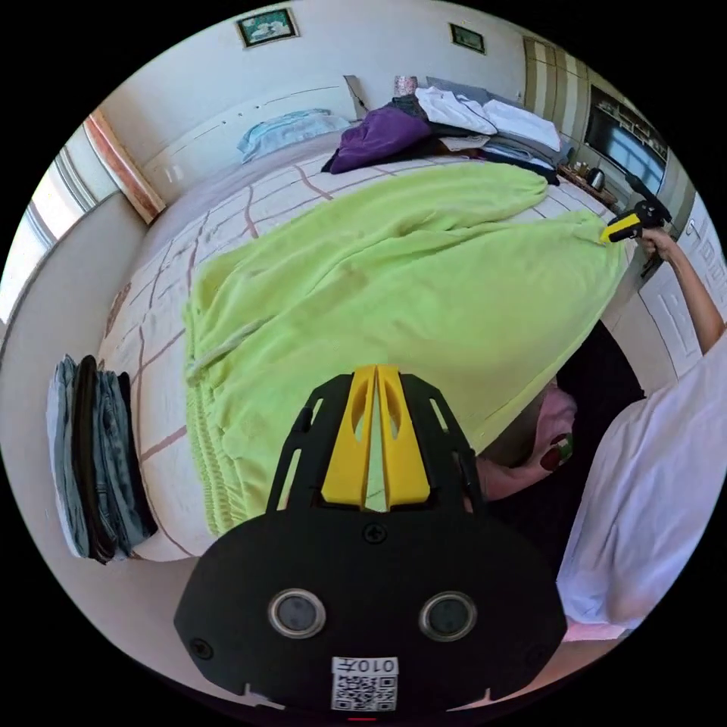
How far away from the viewer does the spot at (279, 393) sit? Reply in plain English.
About 199mm from the camera.
Tell me the distance from the viewpoint to the spot at (397, 331). Reply in plain English.
Estimated at 228mm.
The spot at (304, 388): more than 100mm from the lens or not? Reply YES or NO.
YES
Am I right that the spot at (239, 206) is closer to the camera than the spot at (275, 335), or not? Reply YES or NO.
NO
Distance of the spot at (491, 291) from camera < 100mm? Reply YES or NO.
NO
What's the camera's distance to the spot at (524, 288)? Reply in plain English.
I'd estimate 229mm.
Distance, the spot at (491, 291) to the spot at (304, 388)? Reply in plain English.
248mm
Compute the norm of the vector from the spot at (524, 288) to the spot at (397, 331). Reply in plain English.
They're about 195mm apart.
